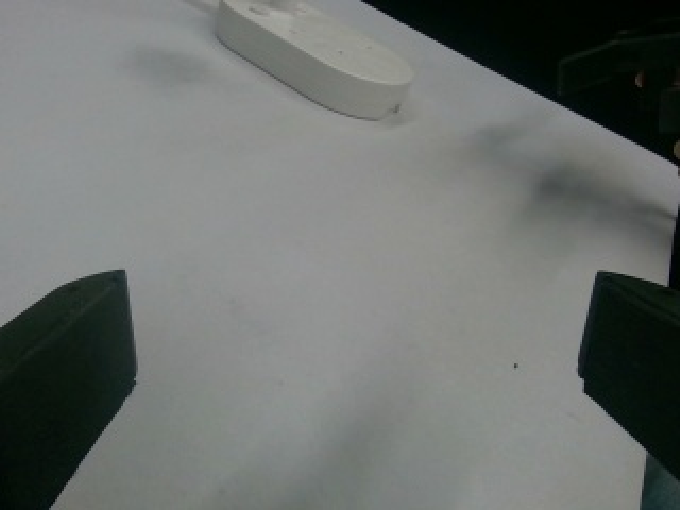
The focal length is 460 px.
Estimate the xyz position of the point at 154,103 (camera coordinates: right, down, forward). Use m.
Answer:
(-0.114, -0.093, 0.275)

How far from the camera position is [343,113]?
345 mm

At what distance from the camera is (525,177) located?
1.214 ft

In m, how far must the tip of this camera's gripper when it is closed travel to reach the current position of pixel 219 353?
0.08

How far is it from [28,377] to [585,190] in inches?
16.37

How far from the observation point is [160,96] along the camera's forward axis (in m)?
0.28

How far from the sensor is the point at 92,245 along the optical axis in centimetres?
18.5

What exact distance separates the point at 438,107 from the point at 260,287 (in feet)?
0.95

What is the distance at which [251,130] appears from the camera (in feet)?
0.95

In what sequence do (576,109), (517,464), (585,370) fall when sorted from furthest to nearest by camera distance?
(576,109) → (517,464) → (585,370)

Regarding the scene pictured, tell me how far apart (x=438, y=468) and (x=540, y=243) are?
0.19 meters

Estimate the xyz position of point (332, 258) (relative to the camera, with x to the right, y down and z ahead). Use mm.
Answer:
(-4, 2, 228)

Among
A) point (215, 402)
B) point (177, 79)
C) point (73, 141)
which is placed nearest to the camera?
point (215, 402)

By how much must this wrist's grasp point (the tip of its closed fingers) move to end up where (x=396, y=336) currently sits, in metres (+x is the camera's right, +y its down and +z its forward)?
(0.021, 0.028, 0.090)

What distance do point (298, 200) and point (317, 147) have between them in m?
0.06

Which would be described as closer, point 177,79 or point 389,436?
point 389,436

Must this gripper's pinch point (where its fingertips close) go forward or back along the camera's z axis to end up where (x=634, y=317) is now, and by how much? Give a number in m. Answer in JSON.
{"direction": "back", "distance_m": 0.035}

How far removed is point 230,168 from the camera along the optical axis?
9.94 inches

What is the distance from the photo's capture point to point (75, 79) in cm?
26.6

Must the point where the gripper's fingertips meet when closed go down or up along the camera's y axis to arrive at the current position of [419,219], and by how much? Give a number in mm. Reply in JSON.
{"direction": "up", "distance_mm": 28}

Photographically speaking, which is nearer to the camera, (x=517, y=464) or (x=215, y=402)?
(x=215, y=402)

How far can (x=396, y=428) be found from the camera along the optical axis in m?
0.17

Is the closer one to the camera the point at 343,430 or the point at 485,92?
the point at 343,430

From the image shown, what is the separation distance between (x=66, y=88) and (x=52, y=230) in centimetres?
12.1

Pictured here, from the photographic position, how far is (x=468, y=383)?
0.652ft

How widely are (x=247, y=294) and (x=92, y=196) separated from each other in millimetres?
86

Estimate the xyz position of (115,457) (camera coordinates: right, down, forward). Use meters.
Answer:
(-0.067, 0.060, 0.132)
